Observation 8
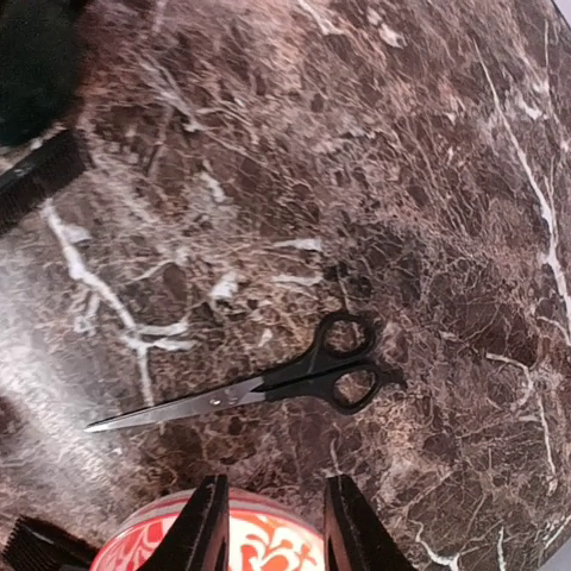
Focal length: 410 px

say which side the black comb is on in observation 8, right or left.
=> Left
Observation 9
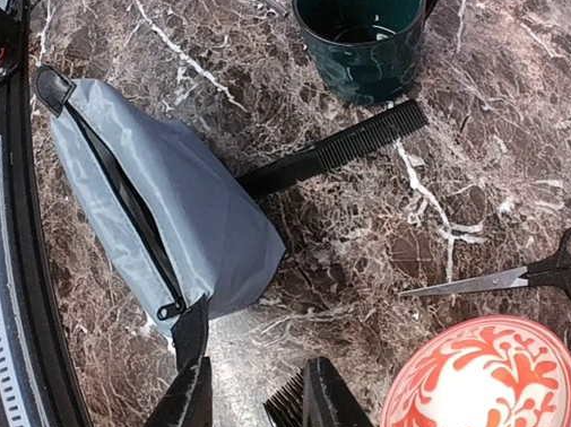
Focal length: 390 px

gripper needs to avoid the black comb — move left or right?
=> Left
